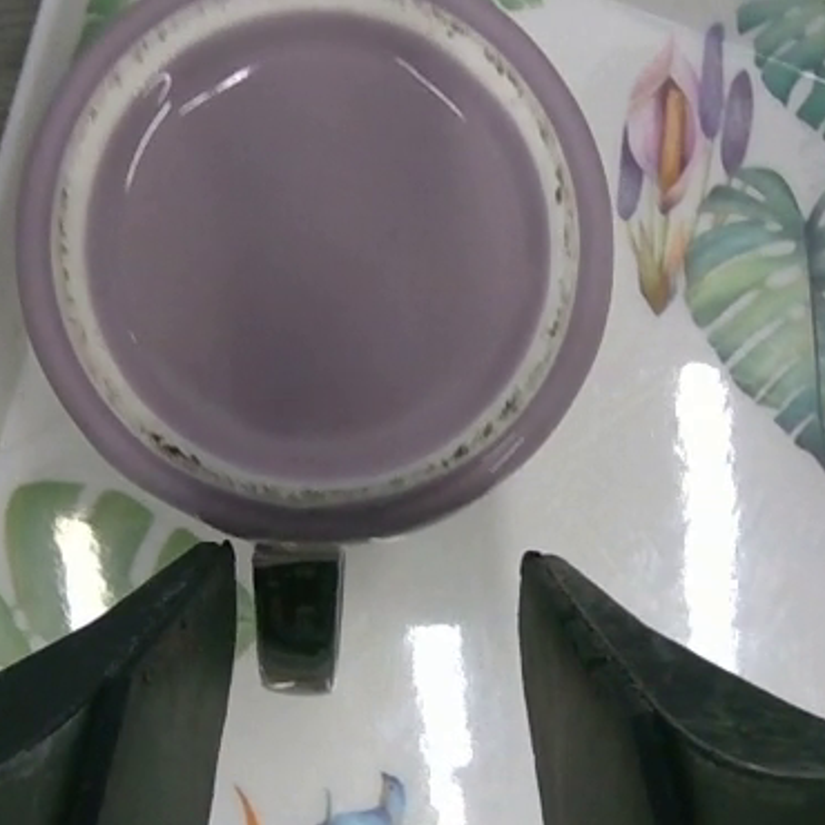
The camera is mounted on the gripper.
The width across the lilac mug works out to 8 cm.
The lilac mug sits 13 cm from the camera.
